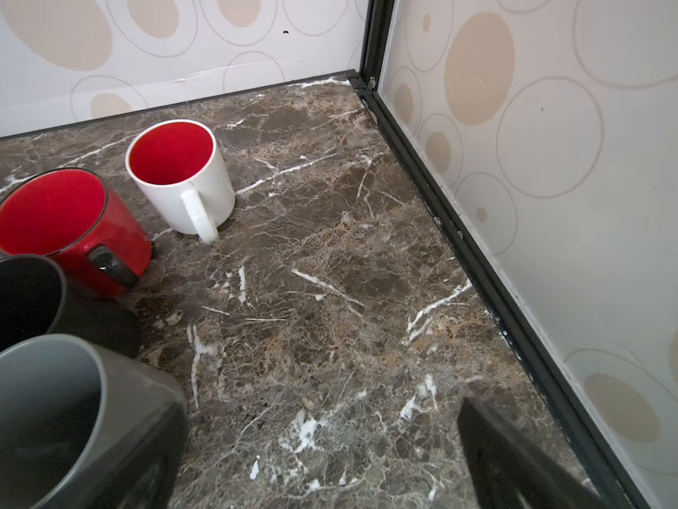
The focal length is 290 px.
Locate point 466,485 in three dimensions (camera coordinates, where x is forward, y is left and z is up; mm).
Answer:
(231, -99, -170)

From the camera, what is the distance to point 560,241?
294 millimetres

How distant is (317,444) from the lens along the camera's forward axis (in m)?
0.234

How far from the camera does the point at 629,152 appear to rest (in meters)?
0.225

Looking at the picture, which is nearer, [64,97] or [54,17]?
[54,17]

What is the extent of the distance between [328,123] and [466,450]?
40.3 centimetres

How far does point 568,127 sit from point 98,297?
41.7 cm

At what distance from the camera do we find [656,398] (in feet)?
0.828

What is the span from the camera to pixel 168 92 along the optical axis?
0.428m

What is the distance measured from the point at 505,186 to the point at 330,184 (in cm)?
20.2

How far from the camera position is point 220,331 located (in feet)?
0.882

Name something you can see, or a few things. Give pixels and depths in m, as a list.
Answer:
- gray mug (27, 419): 0.167 m
- desk (335, 286): 0.298 m

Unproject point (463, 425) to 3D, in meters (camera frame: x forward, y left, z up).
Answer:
(0.096, -0.040, -0.052)

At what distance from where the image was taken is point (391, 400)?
25.4 cm

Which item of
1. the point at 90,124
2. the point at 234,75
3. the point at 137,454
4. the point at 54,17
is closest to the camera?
the point at 137,454

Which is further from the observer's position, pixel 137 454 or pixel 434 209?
pixel 434 209

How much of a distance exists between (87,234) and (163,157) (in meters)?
0.113

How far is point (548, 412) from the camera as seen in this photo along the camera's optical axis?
25.9 cm
